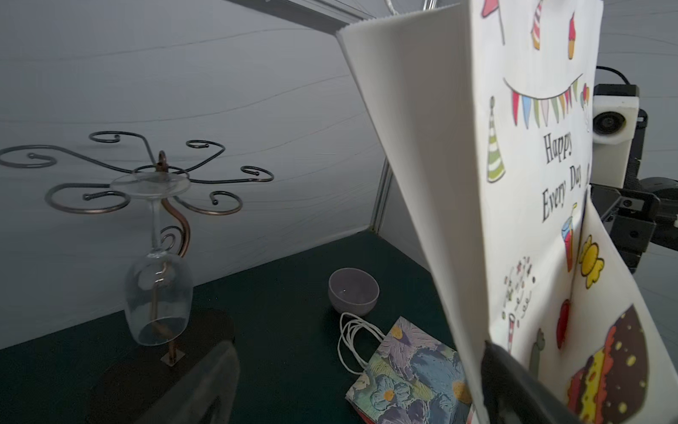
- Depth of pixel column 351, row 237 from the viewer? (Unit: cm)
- 93.5 cm
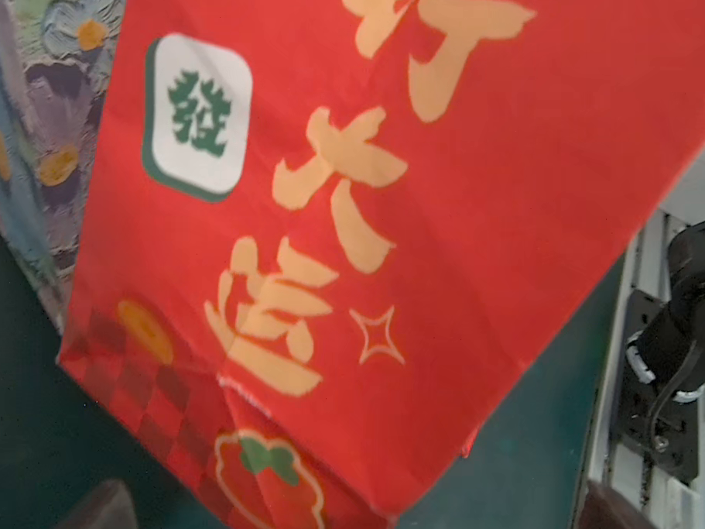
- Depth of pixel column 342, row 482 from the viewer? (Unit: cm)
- 12.3 cm
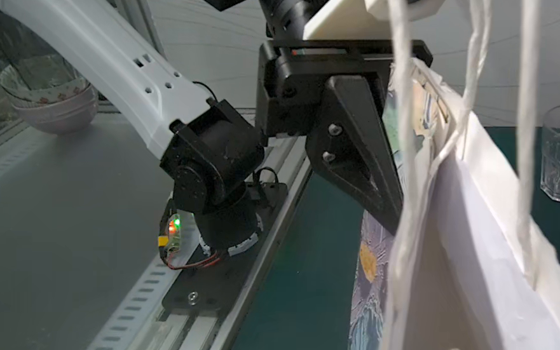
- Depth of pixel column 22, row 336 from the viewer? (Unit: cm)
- 48.5 cm
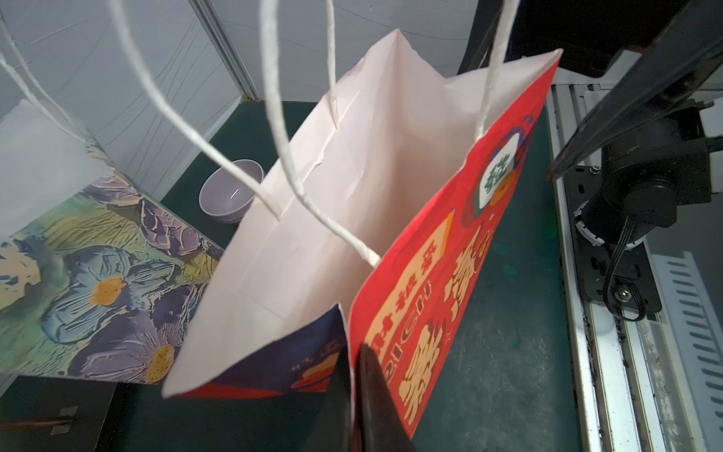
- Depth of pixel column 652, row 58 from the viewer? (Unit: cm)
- 10.5 cm
